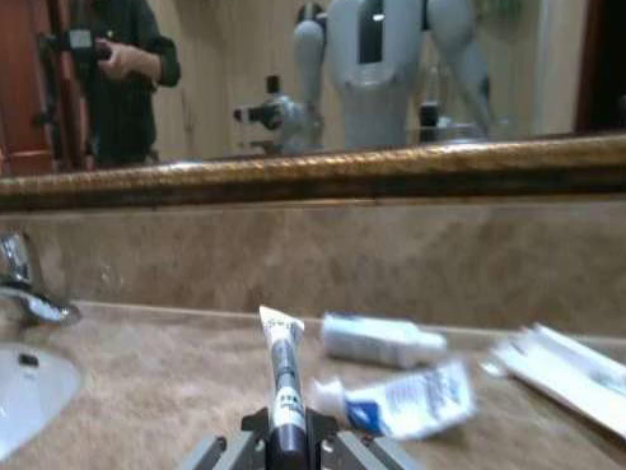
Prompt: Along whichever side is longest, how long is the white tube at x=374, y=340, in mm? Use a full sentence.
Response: At full length, the white tube at x=374, y=340 measures close to 136 mm.

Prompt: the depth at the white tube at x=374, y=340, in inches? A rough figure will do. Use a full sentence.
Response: Relative to the camera, the white tube at x=374, y=340 sits at a depth of 19 in.

